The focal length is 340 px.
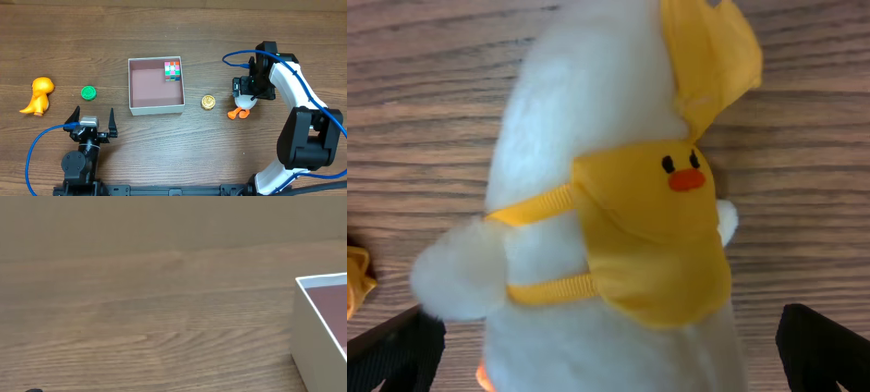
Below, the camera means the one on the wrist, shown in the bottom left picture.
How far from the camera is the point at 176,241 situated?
0.599 m

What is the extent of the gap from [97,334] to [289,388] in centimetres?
23.1

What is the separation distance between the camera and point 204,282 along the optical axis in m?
0.496

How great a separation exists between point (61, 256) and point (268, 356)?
435mm

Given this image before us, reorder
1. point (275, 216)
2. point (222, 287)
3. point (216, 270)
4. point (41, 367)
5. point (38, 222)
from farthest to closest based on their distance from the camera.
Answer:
point (38, 222) > point (275, 216) > point (216, 270) > point (222, 287) > point (41, 367)

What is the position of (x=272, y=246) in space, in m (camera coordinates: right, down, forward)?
(0.176, -0.084, 0.577)

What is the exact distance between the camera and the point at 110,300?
0.484 metres

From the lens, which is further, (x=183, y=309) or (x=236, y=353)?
(x=183, y=309)

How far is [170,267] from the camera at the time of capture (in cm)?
55.4

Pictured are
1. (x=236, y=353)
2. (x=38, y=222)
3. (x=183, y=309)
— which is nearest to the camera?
(x=236, y=353)

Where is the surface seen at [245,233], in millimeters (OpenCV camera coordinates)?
(127, -108, 581)

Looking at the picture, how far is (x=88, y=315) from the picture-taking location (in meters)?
0.457

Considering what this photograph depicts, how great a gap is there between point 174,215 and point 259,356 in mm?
315

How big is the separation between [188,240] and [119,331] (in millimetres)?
244

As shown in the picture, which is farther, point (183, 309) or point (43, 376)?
point (183, 309)

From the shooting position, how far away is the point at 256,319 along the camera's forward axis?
15.84 inches

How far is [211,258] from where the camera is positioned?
0.560 meters

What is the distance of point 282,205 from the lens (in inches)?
21.71

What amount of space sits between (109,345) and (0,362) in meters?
0.119

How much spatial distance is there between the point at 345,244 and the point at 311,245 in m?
0.059

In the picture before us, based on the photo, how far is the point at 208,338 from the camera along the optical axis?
15.09 inches

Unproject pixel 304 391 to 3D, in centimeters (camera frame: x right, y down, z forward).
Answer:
(12.2, 9.0, 30.0)

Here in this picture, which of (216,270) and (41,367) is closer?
(41,367)
